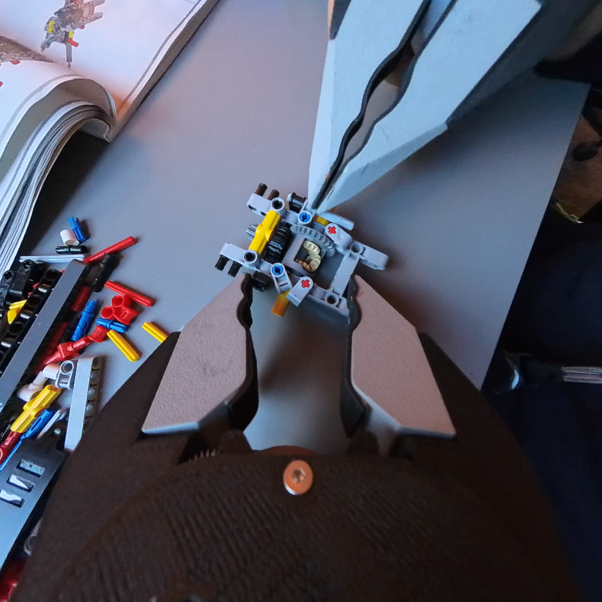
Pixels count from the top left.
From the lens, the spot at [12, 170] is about 148 mm away.
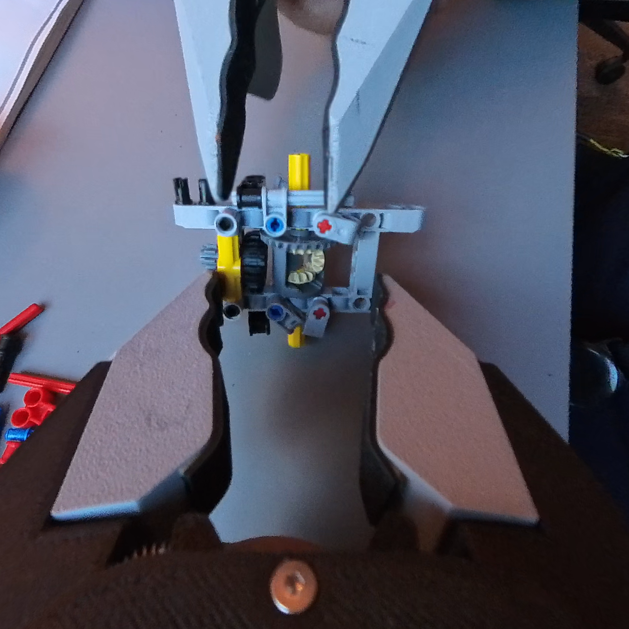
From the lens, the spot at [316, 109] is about 208 mm away.
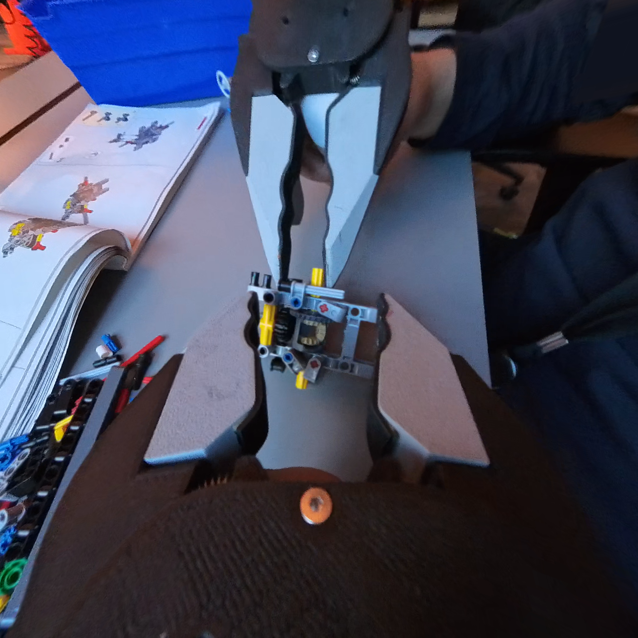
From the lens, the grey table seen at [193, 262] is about 229 mm away.
